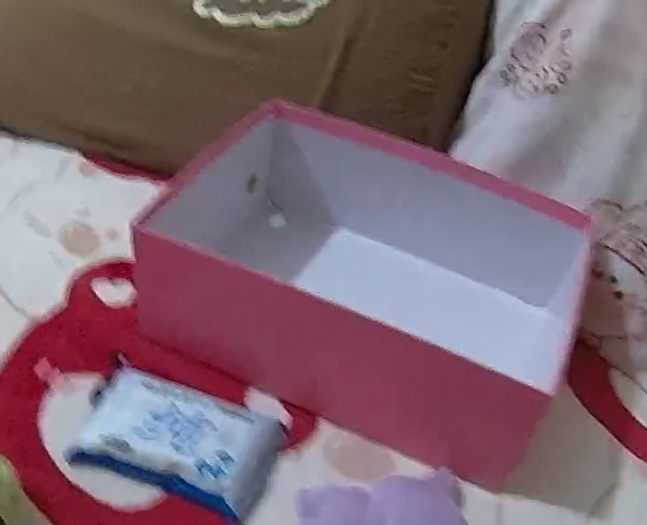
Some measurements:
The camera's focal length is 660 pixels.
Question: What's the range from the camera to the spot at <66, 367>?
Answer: Roughly 447 mm from the viewpoint.

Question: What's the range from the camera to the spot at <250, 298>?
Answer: Roughly 389 mm from the viewpoint.

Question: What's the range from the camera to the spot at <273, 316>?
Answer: Roughly 392 mm from the viewpoint.

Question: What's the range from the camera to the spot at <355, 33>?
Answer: Roughly 543 mm from the viewpoint.

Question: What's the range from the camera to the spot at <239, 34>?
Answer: Roughly 575 mm from the viewpoint.

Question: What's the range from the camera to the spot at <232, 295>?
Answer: Roughly 395 mm from the viewpoint.

